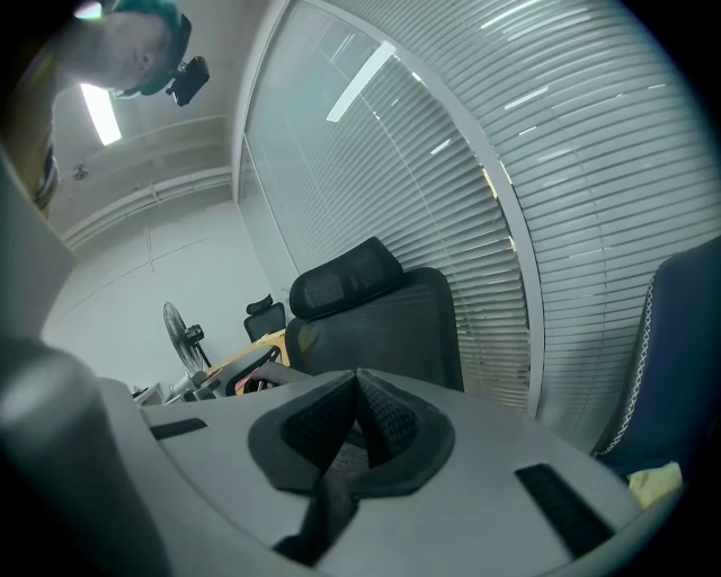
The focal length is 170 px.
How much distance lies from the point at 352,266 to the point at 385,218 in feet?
0.580

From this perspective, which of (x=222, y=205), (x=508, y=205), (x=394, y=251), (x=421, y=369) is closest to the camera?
(x=508, y=205)

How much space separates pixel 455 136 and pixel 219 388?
583mm

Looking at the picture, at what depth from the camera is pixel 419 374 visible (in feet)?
1.197

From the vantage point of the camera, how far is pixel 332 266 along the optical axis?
0.526 metres

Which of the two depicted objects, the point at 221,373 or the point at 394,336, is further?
the point at 394,336

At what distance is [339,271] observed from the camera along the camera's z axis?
0.506 m

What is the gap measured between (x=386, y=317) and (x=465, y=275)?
0.227m

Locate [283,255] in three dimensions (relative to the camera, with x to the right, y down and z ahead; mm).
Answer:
(-567, -215, 1168)

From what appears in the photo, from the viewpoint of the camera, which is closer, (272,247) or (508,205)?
(508,205)

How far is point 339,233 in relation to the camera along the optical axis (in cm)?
65.6

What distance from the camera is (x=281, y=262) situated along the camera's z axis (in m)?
1.258

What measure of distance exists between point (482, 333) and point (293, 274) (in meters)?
1.134

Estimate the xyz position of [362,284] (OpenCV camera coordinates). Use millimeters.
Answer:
(3, 0, 467)

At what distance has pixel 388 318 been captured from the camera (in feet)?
1.422

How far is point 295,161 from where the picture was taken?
660mm

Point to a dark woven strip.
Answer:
(328,497)

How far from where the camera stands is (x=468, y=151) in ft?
0.871
